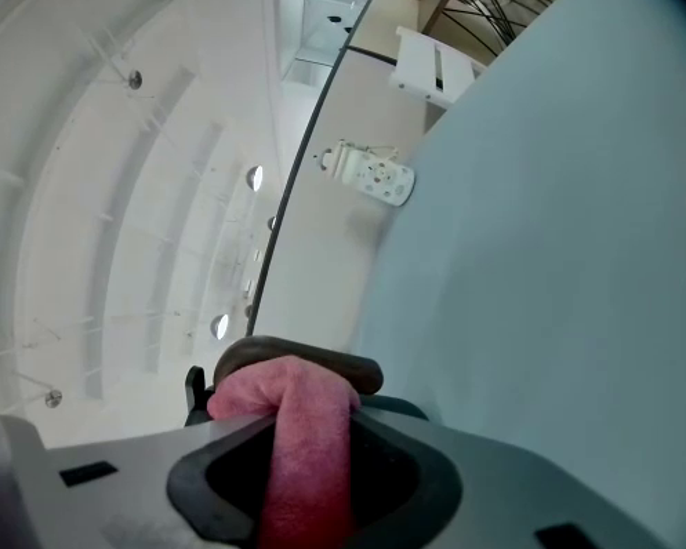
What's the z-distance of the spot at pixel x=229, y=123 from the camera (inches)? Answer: Somewhere near 142.4 inches.
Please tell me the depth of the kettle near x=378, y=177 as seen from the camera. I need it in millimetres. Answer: I'd estimate 383 millimetres.
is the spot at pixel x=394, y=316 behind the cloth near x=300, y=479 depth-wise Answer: Yep
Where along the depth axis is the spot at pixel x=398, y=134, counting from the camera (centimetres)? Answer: The spot at pixel x=398, y=134 sits about 54.8 centimetres away.
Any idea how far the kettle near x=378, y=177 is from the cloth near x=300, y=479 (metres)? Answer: Roughly 0.427 metres in a straight line.
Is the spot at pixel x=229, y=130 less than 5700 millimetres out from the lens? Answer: Yep
